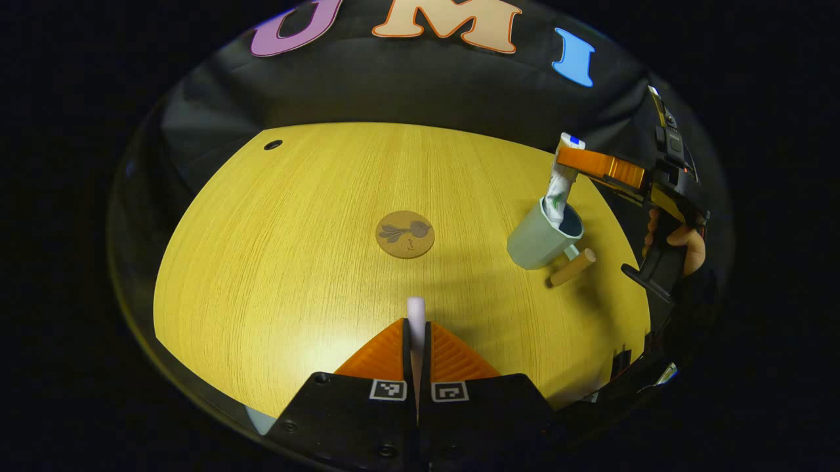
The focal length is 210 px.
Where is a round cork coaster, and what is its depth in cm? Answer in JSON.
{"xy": [403, 228], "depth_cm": 32.1}
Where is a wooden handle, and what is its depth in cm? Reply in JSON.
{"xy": [585, 259], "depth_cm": 20.7}
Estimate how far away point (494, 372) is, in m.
0.079
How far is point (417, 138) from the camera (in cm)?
50.9
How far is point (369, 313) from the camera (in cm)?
23.8
